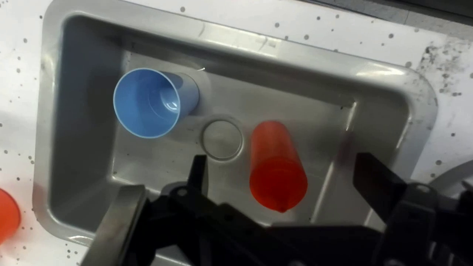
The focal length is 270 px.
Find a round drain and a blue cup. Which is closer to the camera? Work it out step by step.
Round drain: at (223, 140), depth ≈ 24.6 cm
Blue cup: at (155, 103), depth ≈ 22.3 cm
Comparison: 22.3 < 24.6
Closer to the camera: blue cup
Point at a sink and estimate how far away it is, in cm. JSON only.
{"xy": [240, 38], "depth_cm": 16.5}
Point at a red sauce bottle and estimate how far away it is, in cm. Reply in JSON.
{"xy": [276, 166], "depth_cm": 14.7}
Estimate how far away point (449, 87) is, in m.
0.147
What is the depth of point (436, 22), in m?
0.630
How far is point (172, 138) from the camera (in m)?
0.253
